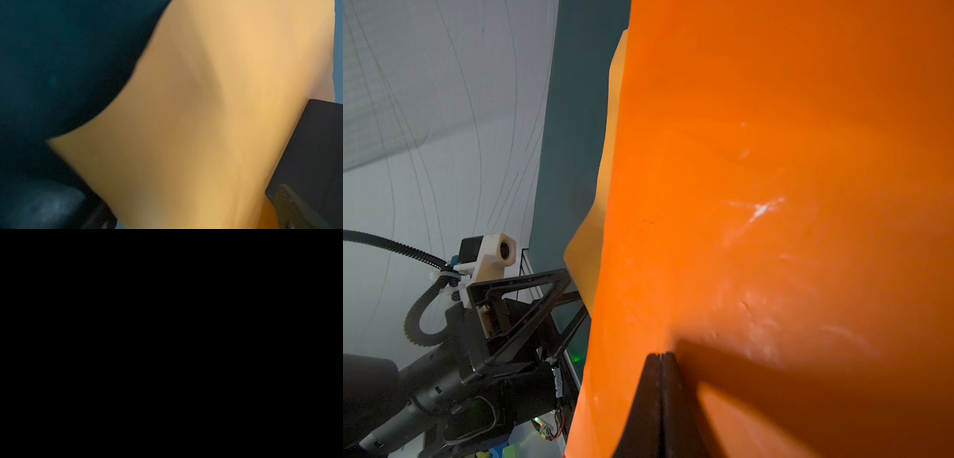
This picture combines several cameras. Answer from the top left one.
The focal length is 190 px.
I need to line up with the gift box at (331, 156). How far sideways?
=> Probably 13.8 cm right.
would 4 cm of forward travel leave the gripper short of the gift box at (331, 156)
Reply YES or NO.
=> YES.
